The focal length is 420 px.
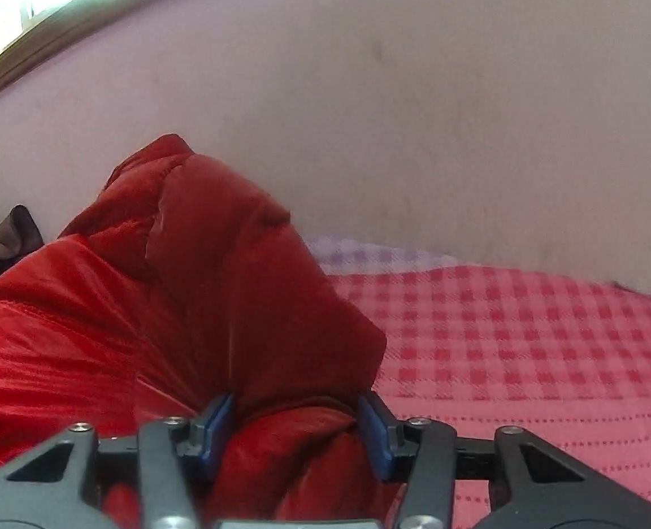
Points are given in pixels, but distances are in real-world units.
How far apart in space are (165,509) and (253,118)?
43.1 cm

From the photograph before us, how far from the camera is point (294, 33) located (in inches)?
15.01

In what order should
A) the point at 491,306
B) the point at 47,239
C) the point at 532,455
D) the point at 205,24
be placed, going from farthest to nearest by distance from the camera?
1. the point at 47,239
2. the point at 205,24
3. the point at 491,306
4. the point at 532,455

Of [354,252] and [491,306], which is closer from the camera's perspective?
[491,306]

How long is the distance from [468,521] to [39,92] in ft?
2.46

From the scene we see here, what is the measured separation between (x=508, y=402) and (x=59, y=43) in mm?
696

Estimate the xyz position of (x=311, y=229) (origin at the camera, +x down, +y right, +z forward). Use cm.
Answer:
(-3.9, -1.5, 46.7)

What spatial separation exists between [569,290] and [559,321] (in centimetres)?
5.2

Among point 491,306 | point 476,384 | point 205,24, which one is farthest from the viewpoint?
point 205,24

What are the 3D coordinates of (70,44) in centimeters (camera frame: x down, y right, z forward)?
(-32.8, -35.4, 45.9)

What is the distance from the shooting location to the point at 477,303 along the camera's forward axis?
1.168 ft

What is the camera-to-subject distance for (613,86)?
11.79 inches

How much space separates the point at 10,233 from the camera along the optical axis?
617 mm

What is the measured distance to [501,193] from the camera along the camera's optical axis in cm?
38.1

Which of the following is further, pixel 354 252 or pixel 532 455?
pixel 354 252

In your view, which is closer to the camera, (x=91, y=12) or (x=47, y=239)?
(x=91, y=12)

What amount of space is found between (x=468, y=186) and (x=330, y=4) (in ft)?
0.74

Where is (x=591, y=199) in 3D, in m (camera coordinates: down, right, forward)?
(-0.070, 0.263, 0.350)

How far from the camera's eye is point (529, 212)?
1.243 feet

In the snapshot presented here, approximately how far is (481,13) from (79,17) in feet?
1.66

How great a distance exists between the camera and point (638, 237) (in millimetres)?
344

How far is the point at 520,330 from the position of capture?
0.32 m

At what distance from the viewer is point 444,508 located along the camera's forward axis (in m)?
0.06
